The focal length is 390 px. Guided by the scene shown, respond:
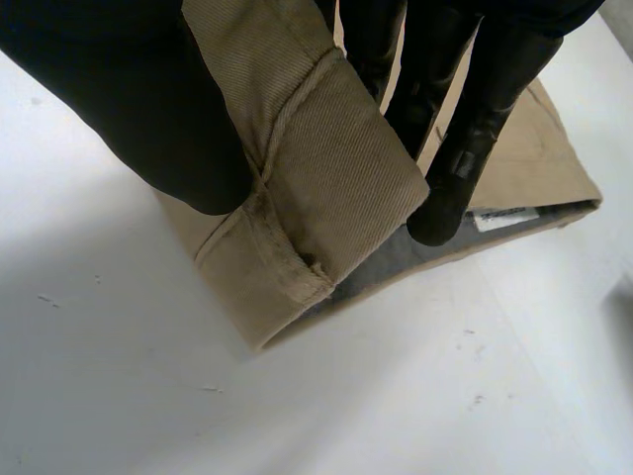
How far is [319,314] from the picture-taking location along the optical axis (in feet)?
0.57

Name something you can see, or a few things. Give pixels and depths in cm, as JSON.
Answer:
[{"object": "small white label", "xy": [504, 219], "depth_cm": 26.4}]

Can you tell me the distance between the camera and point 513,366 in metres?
0.22

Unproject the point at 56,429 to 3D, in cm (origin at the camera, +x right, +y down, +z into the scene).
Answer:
(-8.0, 6.1, 12.0)

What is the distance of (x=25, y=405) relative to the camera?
4.70 inches

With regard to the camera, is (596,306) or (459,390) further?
(596,306)

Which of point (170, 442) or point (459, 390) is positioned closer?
point (170, 442)

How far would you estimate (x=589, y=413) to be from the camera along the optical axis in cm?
23.4

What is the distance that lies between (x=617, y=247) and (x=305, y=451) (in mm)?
319

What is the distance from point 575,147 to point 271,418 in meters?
0.36

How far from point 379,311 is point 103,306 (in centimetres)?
12.0

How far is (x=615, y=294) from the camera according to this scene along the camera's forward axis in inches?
11.62

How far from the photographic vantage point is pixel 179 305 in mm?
150

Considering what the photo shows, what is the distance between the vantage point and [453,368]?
19.8cm

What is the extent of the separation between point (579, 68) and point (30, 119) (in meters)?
0.52

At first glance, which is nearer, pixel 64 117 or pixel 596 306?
pixel 64 117

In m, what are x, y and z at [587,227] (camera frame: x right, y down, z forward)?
(0.221, -0.006, 0.311)

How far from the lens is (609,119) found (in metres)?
0.42
